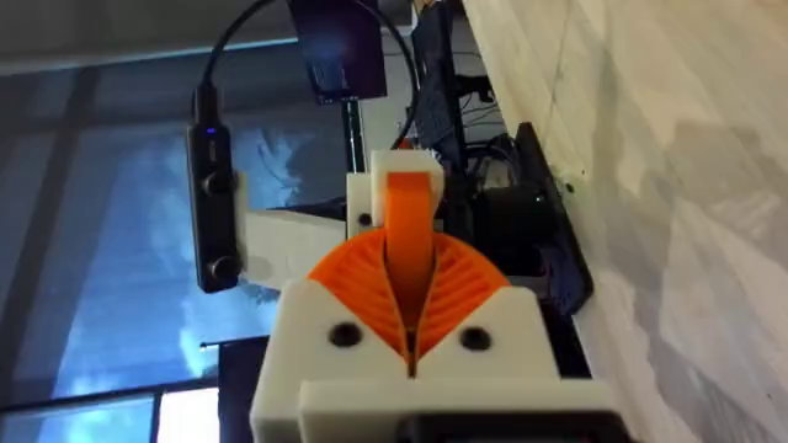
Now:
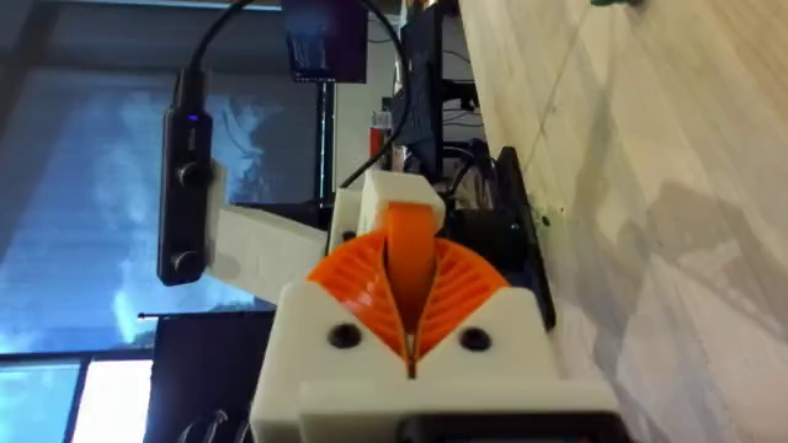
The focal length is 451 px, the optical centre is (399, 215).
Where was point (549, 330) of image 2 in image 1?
[586, 300]
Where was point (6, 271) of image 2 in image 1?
[79, 318]
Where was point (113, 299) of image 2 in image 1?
[178, 335]
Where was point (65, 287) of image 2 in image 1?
[133, 328]
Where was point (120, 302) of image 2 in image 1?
[184, 336]
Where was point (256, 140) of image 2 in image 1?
[293, 169]
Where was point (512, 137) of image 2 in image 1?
[527, 112]
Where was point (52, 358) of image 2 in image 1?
[126, 395]
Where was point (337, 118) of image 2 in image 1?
[365, 136]
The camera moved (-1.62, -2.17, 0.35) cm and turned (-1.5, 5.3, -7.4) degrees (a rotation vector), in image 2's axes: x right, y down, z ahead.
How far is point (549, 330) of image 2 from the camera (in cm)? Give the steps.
Same point in image 1: (586, 300)
Lens distortion: small
Without the rotation = (586, 300) rotated by (1.5, -5.3, 7.4) degrees = (527, 305)
Disparity in y = 305 - 330 = -25 px
Pixels from centre = 305 - 215 = 90 px
Depth = (focal length × move down - pixels from centre × move ahead) / disparity = (451 × (-2.17) - 90 × 0.35) / (-25) = (-978.67 - 31.5) / (-25) = -1010.17 / (-25) = 40.4 cm
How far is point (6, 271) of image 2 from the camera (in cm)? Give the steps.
Same point in image 1: (79, 318)
Lens distortion: small
Without the rotation = (79, 318) rotated by (1.5, -5.3, 7.4) degrees = (2, 265)
Disparity in y = 265 - 271 = -6 px, too small to triangulate
Estimated depth ≈ 245.3 cm
